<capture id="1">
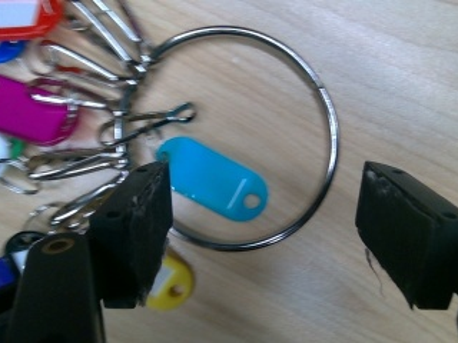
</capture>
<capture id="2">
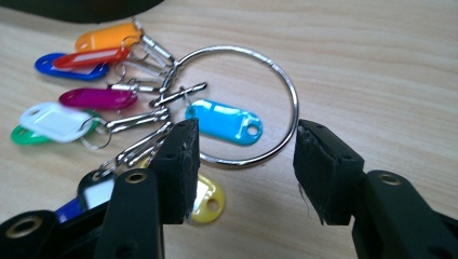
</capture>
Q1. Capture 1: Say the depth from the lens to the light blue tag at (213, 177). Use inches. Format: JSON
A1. {"result_in": 4.9}

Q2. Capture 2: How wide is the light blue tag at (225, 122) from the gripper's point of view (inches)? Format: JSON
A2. {"result_in": 0.8}

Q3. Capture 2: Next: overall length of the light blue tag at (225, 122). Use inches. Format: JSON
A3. {"result_in": 1.9}

